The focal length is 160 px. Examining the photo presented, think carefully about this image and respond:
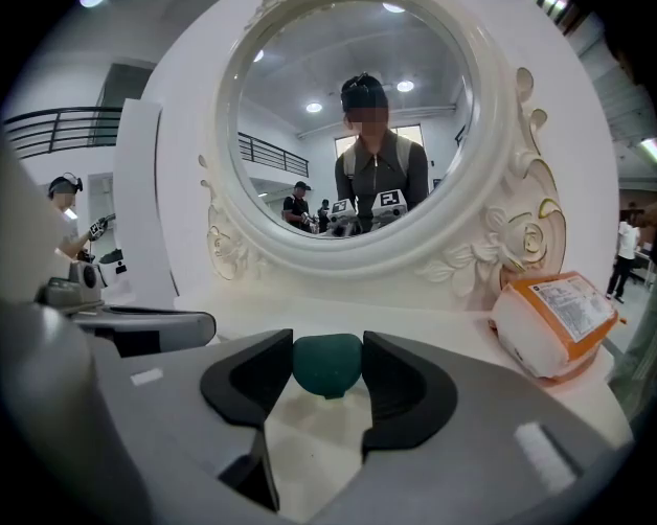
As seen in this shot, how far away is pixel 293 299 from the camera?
0.897 feet

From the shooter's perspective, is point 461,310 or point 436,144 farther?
point 436,144

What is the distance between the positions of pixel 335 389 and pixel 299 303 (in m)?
0.194

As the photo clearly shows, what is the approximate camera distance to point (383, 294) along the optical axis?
20.7 cm

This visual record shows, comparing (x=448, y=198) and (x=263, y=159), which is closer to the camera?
(x=448, y=198)

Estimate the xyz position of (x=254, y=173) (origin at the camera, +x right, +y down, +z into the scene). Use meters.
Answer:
(-1.928, -2.326, 3.567)

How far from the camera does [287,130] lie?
3.825 m

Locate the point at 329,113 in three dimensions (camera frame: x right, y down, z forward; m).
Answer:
(0.007, -4.025, 3.294)

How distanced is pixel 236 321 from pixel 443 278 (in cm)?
28.7

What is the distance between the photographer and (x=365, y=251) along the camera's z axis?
0.184m

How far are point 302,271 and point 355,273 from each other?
0.080 m

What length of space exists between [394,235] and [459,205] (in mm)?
77

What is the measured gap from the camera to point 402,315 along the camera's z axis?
0.198 m

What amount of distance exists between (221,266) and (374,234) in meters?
0.353

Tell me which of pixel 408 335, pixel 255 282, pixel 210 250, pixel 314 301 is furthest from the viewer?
pixel 210 250

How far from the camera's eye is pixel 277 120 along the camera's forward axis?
346.0cm

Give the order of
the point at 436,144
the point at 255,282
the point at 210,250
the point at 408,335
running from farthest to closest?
the point at 436,144 > the point at 210,250 > the point at 255,282 > the point at 408,335

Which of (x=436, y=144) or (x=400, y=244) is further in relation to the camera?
(x=436, y=144)

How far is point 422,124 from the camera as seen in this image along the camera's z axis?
3091 millimetres

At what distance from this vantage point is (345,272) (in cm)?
20.4

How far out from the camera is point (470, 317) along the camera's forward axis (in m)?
0.154

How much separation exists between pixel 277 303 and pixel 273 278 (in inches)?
1.84

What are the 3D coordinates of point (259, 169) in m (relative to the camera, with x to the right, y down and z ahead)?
(-1.837, -2.469, 3.662)
